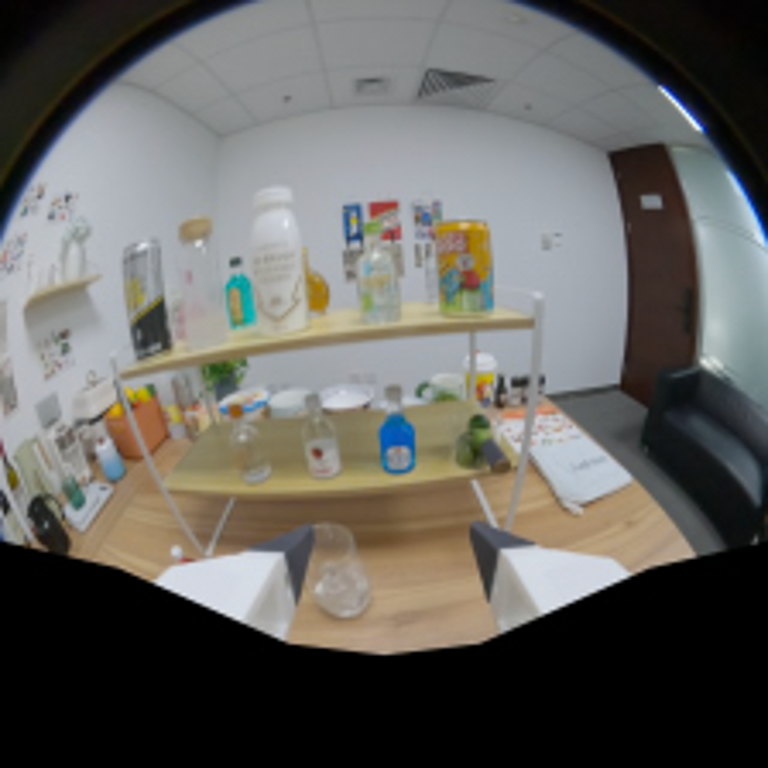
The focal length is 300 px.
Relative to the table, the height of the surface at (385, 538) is 0.0 inches.
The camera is 14.9 inches above the table.
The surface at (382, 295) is 14.0 inches above the table.
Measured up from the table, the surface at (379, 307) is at 13.6 inches.
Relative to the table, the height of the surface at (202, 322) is 14.1 inches.
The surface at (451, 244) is 15.8 inches above the table.
